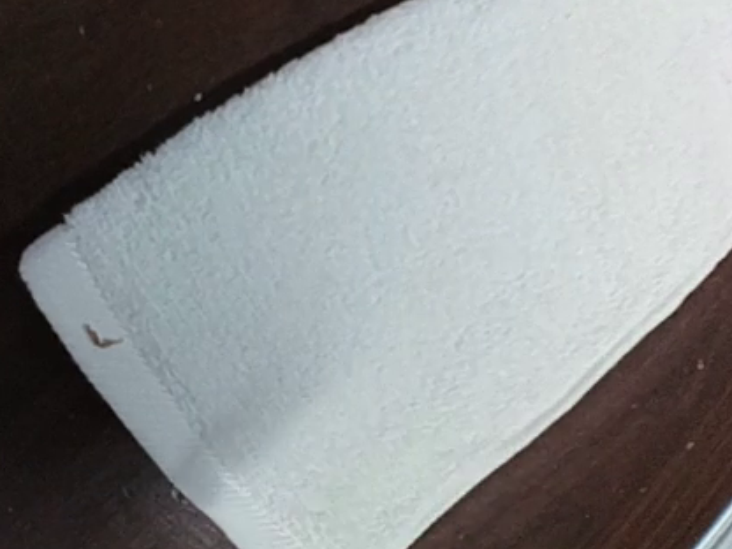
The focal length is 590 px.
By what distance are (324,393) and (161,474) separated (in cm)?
4.6

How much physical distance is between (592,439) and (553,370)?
3.4cm

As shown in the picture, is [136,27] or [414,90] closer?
[136,27]

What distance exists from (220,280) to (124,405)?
0.125ft

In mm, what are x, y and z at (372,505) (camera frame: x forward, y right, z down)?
(156, 2, 64)

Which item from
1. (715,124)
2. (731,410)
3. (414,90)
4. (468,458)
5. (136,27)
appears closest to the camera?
(136,27)

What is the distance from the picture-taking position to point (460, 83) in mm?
148

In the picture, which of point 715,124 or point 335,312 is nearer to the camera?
point 335,312

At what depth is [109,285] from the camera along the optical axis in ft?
0.410

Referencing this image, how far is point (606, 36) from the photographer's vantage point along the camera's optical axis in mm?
164

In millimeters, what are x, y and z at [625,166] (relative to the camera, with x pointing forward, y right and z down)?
(172, 82, -34)

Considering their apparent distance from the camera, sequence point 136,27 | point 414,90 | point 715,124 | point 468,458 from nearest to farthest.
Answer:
point 136,27, point 414,90, point 468,458, point 715,124

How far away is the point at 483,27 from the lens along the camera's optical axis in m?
0.148

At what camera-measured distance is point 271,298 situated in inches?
5.47

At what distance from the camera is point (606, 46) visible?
0.539ft

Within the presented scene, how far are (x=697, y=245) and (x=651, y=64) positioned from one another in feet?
0.217

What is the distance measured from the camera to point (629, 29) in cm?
16.7

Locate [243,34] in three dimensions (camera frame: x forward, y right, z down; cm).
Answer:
(13.0, -2.9, -5.7)

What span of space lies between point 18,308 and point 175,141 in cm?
5.3

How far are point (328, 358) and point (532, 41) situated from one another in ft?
0.340

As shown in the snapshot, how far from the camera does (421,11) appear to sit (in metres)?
0.142

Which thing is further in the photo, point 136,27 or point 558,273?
point 558,273

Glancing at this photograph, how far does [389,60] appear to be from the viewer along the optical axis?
141mm
